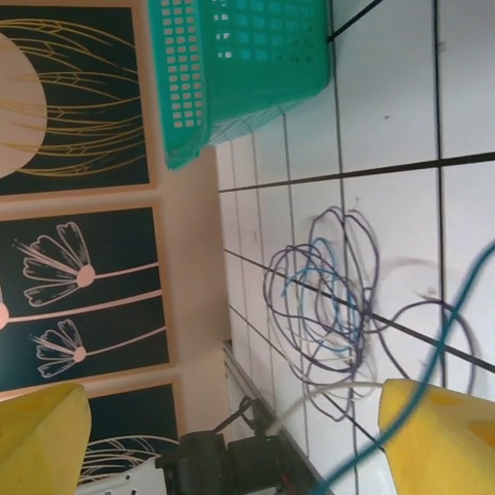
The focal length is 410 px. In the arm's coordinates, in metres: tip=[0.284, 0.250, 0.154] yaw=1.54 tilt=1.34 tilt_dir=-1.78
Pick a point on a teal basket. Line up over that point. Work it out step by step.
Teal basket: pixel (237, 61)
Where the gripper would land: right of the picture
Gap right in the picture ≈ -0.198 m
Gap up in the picture ≈ 0.102 m
Picture right, in the arm's axes = (cos(yaw), sin(yaw)) = (cos(1.54), sin(1.54)) = (0.031, 1.000)
Picture up, in the arm's axes = (-sin(yaw), cos(yaw)) = (-1.000, 0.031)
Move = gap right * picture right + gap up * picture up = -0.198 * (0.031, 1.000) + 0.102 * (-1.000, 0.031) = (-0.108, -0.195) m
Target = tip + move = (0.284, 0.250) + (-0.108, -0.195) = (0.176, 0.055) m
Length of the move = sqrt((-0.108)^2 + (-0.195)^2) = 0.223 m
Lined up before moving (within 0.02 m)? 0.223 >= 0.02, so no
